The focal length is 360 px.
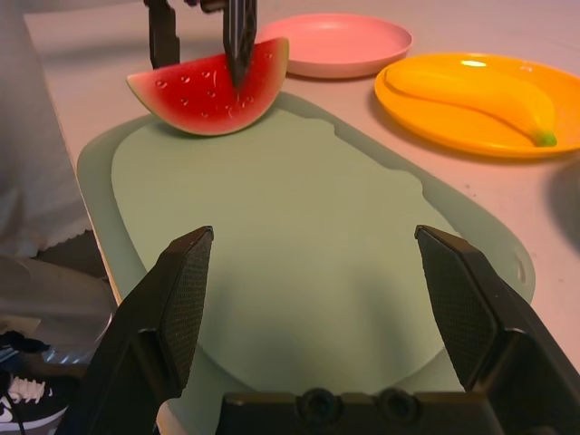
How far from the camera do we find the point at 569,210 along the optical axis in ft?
0.71

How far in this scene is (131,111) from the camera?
1.046ft

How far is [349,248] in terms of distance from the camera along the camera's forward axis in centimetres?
19.5

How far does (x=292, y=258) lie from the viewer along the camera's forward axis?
0.19m

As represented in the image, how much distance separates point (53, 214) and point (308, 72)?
3.314 feet

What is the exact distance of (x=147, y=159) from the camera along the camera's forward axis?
255 mm

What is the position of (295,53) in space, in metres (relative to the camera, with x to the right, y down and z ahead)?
(0.012, -0.185, 0.400)

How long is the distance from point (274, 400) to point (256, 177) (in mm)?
190

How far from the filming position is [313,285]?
0.583 ft

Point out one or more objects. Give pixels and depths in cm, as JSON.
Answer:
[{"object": "glossy red watermelon wedge", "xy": [210, 88], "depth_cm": 25.6}, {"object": "pale pink plate", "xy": [340, 43], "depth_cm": 41.5}]

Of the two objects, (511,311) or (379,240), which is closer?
(511,311)

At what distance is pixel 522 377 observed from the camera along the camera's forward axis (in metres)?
0.08

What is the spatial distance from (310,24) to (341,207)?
33.5 cm

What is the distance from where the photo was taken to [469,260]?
0.318ft

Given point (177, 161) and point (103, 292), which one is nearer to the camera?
point (177, 161)

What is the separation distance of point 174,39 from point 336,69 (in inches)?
5.99

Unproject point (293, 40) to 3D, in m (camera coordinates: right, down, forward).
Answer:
(0.010, -0.211, 0.423)

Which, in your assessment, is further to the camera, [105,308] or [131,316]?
[105,308]
